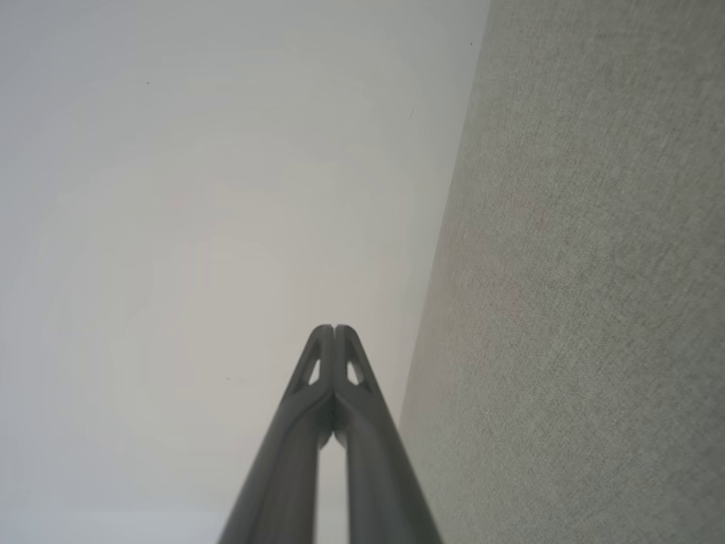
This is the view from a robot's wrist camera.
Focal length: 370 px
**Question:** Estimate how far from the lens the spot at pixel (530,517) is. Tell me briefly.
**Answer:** The estimated depth of the spot at pixel (530,517) from the camera is 22.4cm.

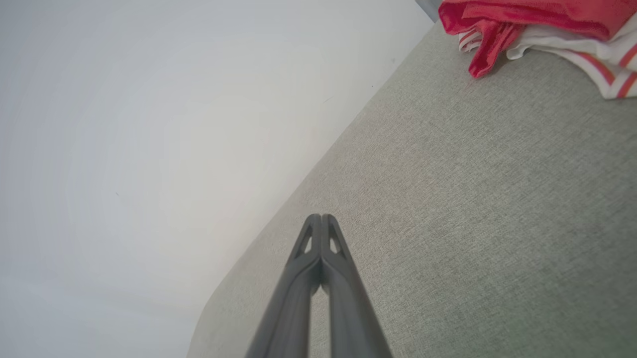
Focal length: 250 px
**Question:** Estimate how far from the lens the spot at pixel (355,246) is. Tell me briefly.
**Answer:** The estimated depth of the spot at pixel (355,246) from the camera is 23.3cm.

